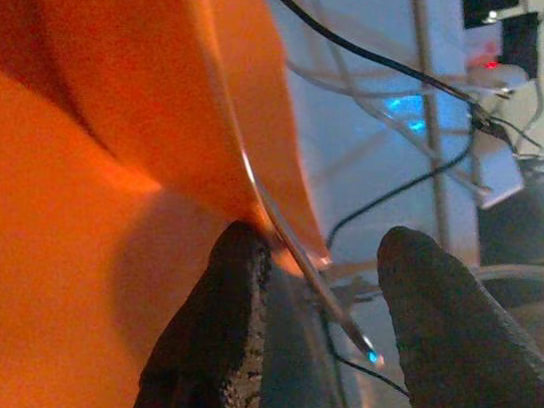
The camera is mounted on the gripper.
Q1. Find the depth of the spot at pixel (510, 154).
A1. Roughly 0.446m.

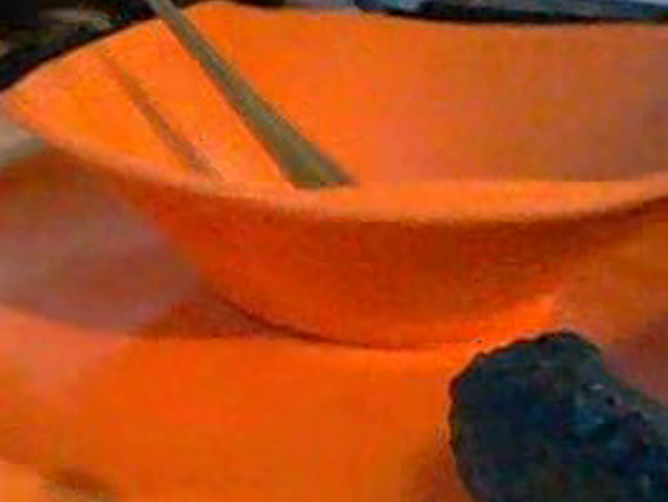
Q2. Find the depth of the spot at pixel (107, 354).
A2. Roughly 0.253m.

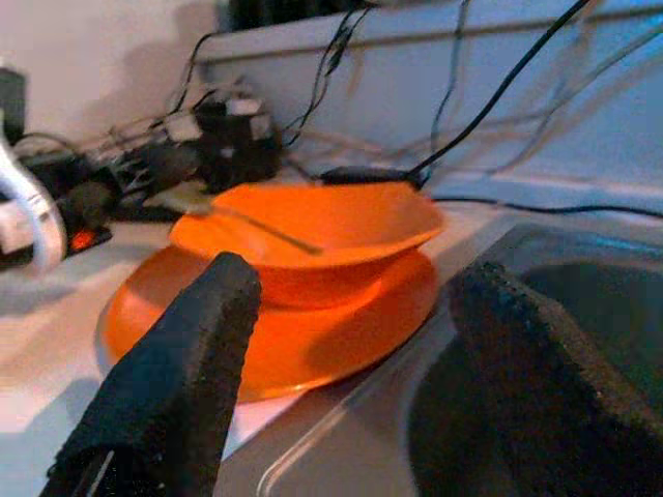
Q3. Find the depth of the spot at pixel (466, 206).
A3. Roughly 0.506m.

